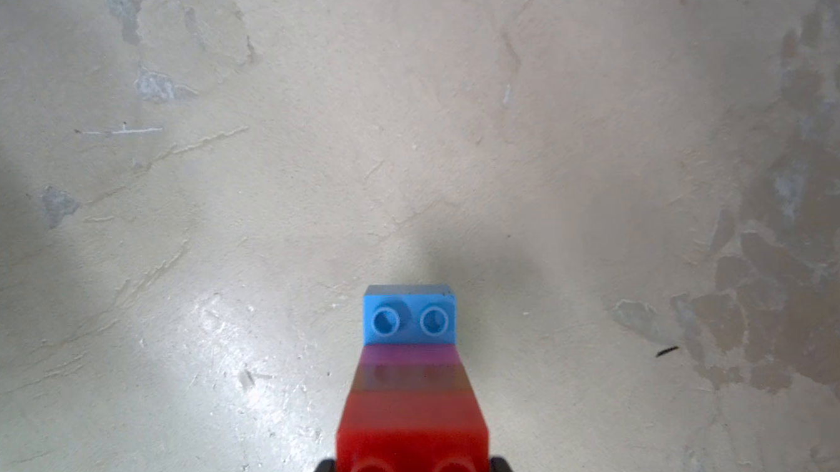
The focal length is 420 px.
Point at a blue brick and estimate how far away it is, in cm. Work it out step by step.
Location: (406, 311)
Edge pixels: (363, 314), (456, 314)
Size in the image = 456 - 363 = 93 px
True size ~ 3.0 cm
Depth = focal length * true size / size in the image = 420 * 3.0 / 93 = 13.5 cm
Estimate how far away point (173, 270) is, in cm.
20.0
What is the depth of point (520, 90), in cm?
19.6
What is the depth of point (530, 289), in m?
0.20
